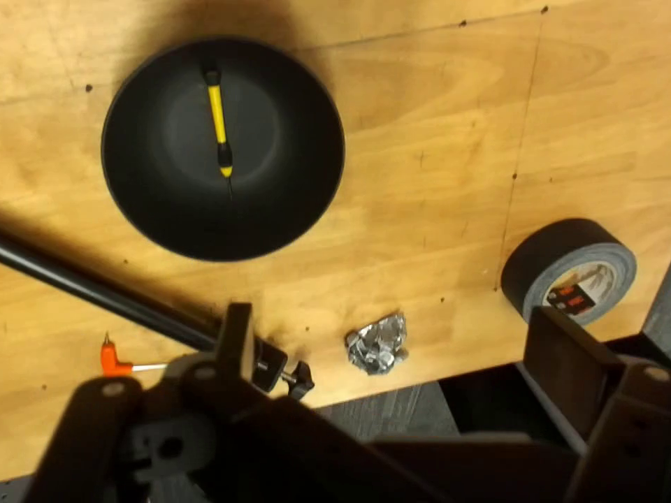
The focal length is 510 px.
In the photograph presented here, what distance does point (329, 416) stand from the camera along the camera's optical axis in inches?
89.23

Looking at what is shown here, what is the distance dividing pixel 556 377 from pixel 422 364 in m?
0.53

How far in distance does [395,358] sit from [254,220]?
26.7 centimetres

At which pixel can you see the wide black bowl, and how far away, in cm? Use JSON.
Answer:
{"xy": [154, 146], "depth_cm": 39.1}

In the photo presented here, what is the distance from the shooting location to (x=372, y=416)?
2351mm

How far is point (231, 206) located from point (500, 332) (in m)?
0.40

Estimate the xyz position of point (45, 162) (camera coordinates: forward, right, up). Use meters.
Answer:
(0.389, -0.229, 0.070)

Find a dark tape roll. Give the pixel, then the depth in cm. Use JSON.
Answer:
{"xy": [570, 270], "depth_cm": 54.9}

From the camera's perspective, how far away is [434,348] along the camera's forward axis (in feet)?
2.14

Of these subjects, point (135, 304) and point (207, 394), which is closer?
point (207, 394)

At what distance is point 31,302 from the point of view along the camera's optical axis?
1.514 feet

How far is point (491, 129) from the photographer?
0.48 m

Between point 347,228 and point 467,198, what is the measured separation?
12.4 cm

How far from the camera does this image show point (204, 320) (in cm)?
52.8

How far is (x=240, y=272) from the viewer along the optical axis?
1.652 feet

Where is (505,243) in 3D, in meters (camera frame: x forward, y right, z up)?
(0.572, 0.183, 0.009)

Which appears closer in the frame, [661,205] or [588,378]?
[588,378]

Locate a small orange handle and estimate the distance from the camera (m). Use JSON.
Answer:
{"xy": [111, 359], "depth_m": 0.517}

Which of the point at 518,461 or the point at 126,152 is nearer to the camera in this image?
the point at 518,461

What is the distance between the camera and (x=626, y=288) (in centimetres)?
59.1
